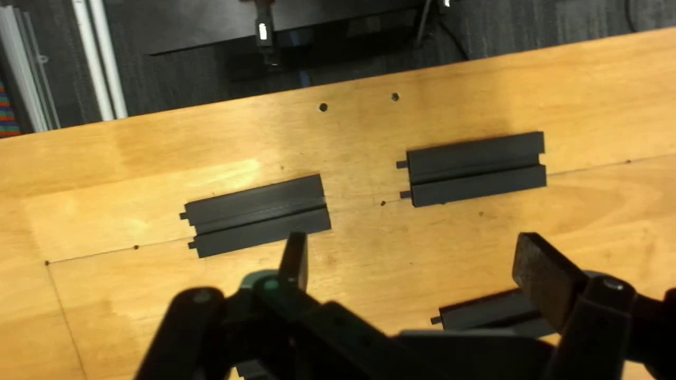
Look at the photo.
Operator: How wide is the grooved black bar at x=475, y=157 from the gripper's point of view?
[A] 2.1 cm [B] 1.2 cm [C] 6.7 cm [D] 3.7 cm
Robot: [D] 3.7 cm
Operator: Depth to the grooved black bar at x=475, y=157, please.
[A] 77.8 cm [B] 43.5 cm
Robot: [B] 43.5 cm
Operator: What's the overall length of the grooved black bar at x=475, y=157?
[A] 15.6 cm [B] 7.6 cm
Robot: [A] 15.6 cm
Operator: Please give distance of the matte black rectangular bar at x=437, y=193 from the grooved black bar at x=475, y=157.
[A] 5.8 cm [B] 10.9 cm
Robot: [A] 5.8 cm
